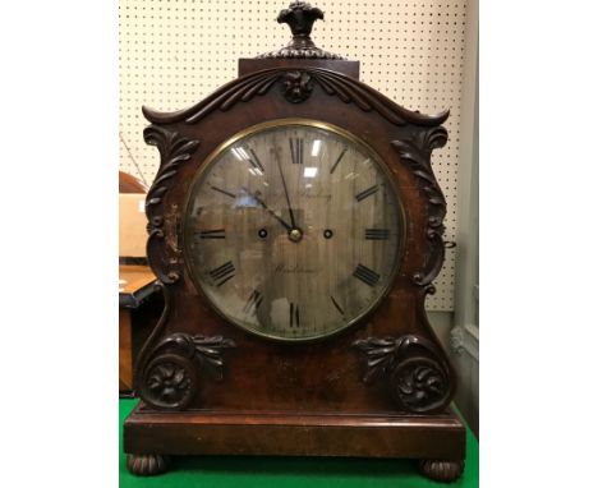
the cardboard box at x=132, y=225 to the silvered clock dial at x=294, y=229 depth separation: 262 millimeters
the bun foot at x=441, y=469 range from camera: 786 millimeters
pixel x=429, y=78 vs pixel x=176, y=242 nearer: pixel x=176, y=242
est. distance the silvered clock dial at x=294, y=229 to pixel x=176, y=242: 137 millimeters
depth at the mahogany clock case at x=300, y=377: 798 millimeters
